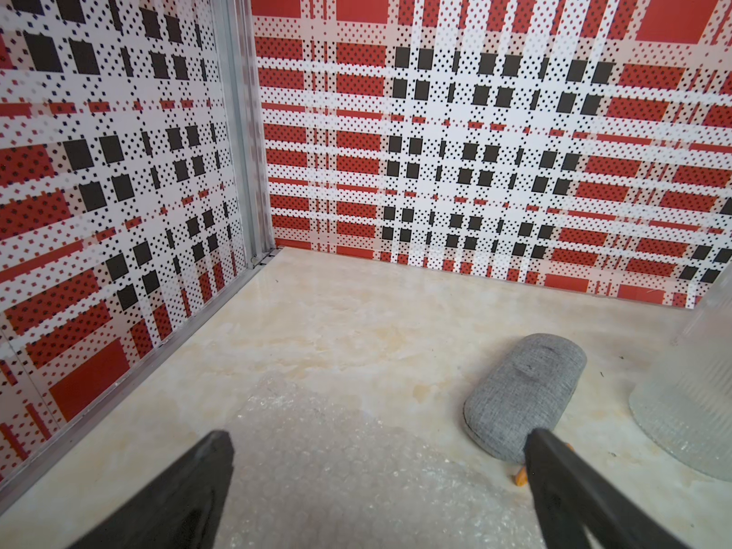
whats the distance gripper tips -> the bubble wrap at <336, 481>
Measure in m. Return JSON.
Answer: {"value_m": 0.150}
